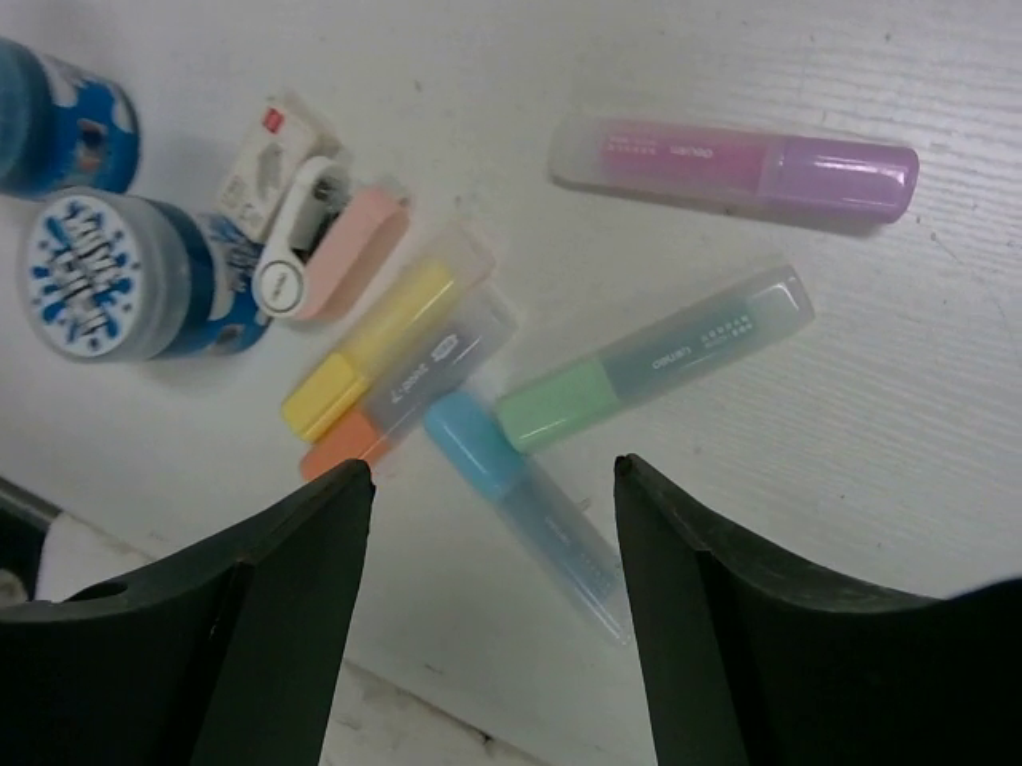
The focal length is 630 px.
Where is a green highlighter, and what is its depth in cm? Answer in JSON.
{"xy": [764, 310], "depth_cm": 21.3}
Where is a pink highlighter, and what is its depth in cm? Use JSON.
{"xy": [850, 179], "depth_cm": 20.1}
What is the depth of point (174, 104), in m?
0.29
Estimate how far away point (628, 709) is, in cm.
25.3
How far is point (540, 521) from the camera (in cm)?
24.0
